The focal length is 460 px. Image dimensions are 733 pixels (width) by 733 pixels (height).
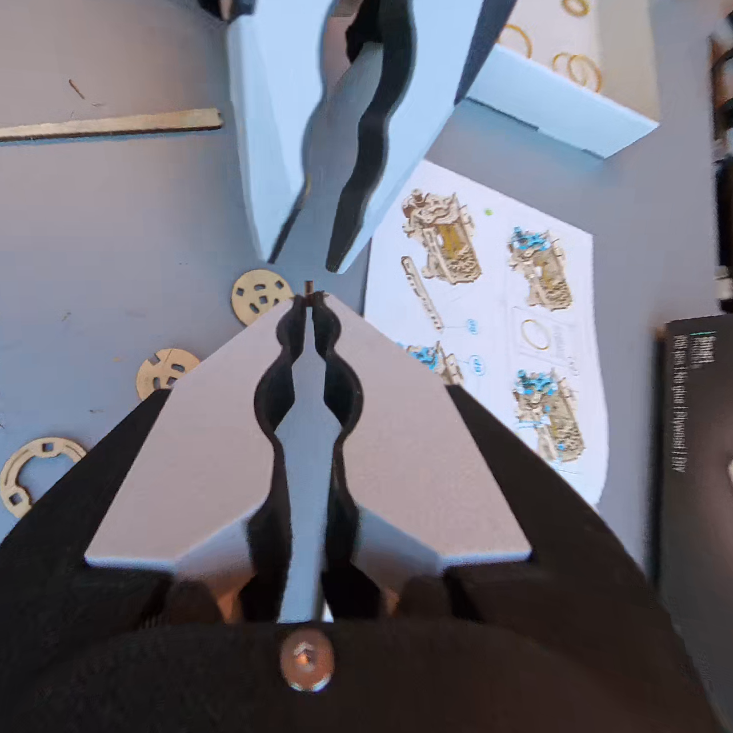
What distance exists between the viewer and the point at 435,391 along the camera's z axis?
0.097 m

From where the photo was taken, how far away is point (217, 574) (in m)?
0.068

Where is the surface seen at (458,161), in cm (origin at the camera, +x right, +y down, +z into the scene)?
(4.8, -11.1, 24.8)

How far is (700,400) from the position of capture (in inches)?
10.35

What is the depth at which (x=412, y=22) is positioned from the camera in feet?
0.419

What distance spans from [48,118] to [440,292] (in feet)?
0.585

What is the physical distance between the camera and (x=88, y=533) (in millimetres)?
65

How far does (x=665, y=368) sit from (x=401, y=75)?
245mm

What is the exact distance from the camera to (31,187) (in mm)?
148

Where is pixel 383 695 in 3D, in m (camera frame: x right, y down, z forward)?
(0.001, 0.034, 0.050)

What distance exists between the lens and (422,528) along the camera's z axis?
71 millimetres

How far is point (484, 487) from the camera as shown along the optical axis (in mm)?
78

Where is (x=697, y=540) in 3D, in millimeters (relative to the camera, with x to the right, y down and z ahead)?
(154, 80, 243)

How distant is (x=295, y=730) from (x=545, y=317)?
0.240 meters

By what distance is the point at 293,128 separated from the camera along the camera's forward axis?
121 millimetres
